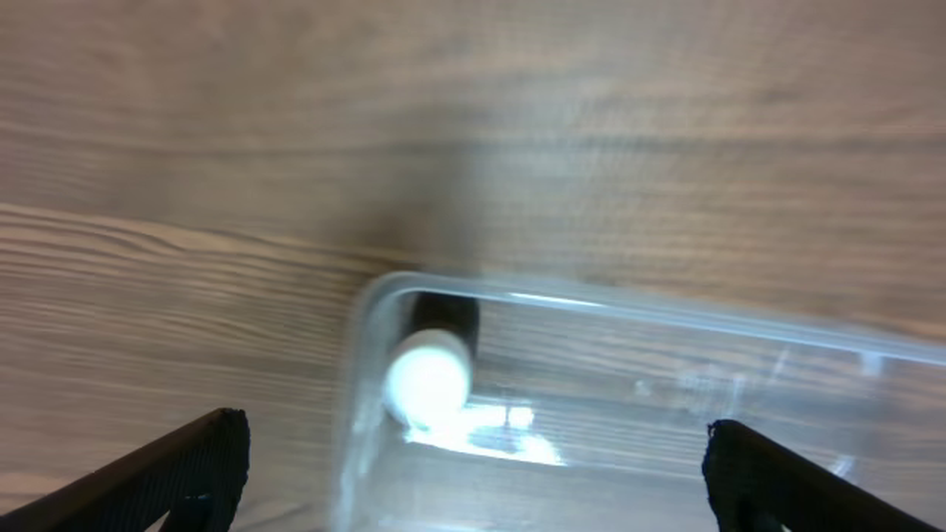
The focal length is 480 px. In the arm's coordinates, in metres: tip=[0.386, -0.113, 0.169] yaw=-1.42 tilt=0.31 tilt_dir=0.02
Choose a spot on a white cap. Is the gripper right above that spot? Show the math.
White cap: pixel (429, 377)
Where the gripper would land: (462, 333)
Gap right in the picture ≈ -0.011 m
Gap up in the picture ≈ -0.014 m
Picture right, in the arm's axes = (cos(yaw), sin(yaw)) = (cos(-1.42), sin(-1.42)) = (0.150, -0.989)
Picture up, in the arm's axes = (-sin(yaw), cos(yaw)) = (0.989, 0.150)
Move = gap right × picture right + gap up × picture up = -0.011 × (0.150, -0.989) + (-0.014) × (0.989, 0.150) = (-0.015, 0.009) m
Goal = tip + move = (0.386, -0.113) + (-0.015, 0.009) = (0.371, -0.104) m
Distance to move = √((-0.015)² + 0.009²) = 0.017 m
Lined up (within 0.02 m)? 0.017 < 0.02, so yes
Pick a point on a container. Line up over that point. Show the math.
Container: pixel (615, 368)
Where the gripper would land: (462, 333)
Gap right in the picture ≈ 0.095 m
Gap up in the picture ≈ -0.054 m
Picture right, in the arm's axes = (cos(yaw), sin(yaw)) = (cos(-1.42), sin(-1.42)) = (0.150, -0.989)
Picture up, in the arm's axes = (-sin(yaw), cos(yaw)) = (0.989, 0.150)
Move = gap right × picture right + gap up × picture up = 0.095 × (0.150, -0.989) + (-0.054) × (0.989, 0.150) = (-0.039, -0.102) m
Goal = tip + move = (0.386, -0.113) + (-0.039, -0.102) = (0.347, -0.215) m
Distance to move = √((-0.039)² + (-0.102)²) = 0.109 m
Lined up before the move (within 0.02 m)? 0.109 ≥ 0.02, so no
